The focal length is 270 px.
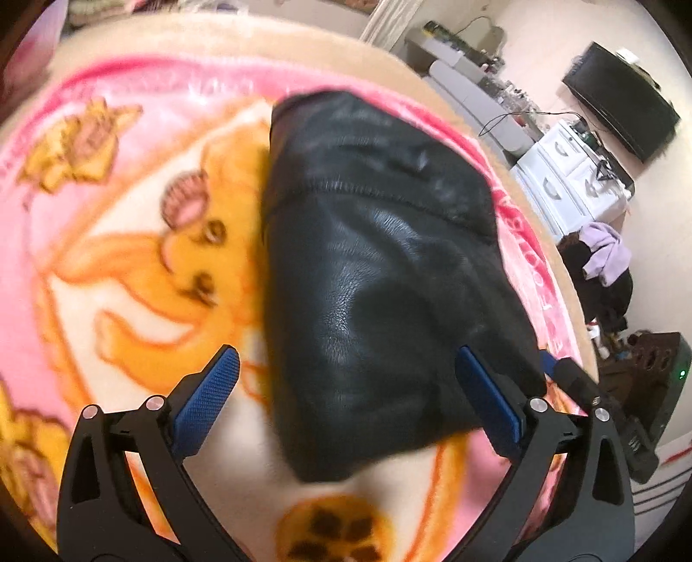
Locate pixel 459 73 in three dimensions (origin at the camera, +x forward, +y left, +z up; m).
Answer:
(1.449, -0.862, 1.537)

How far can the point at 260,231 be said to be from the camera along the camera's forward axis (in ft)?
0.73

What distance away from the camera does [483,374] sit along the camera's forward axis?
8.7 centimetres

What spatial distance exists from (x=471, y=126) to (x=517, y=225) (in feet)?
4.60

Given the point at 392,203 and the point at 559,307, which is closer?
the point at 392,203

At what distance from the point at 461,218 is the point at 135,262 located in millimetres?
261

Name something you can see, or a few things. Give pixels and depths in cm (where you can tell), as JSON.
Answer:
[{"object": "folded black leather jacket", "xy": [381, 277], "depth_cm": 13.6}, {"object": "dark flat screen", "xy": [623, 100]}]

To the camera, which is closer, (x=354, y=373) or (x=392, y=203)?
(x=354, y=373)

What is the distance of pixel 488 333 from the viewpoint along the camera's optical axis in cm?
14.4

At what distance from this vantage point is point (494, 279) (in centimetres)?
16.6

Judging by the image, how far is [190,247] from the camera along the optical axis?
18.8 centimetres

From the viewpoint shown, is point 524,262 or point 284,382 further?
point 524,262

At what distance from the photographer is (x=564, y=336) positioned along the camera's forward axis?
37.6cm

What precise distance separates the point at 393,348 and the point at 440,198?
4.95 inches

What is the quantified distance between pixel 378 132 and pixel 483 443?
30.7cm

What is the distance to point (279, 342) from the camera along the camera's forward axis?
0.13 metres

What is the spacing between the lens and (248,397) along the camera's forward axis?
15.6cm

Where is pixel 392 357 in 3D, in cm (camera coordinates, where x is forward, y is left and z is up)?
(12.0, -2.2, -3.8)
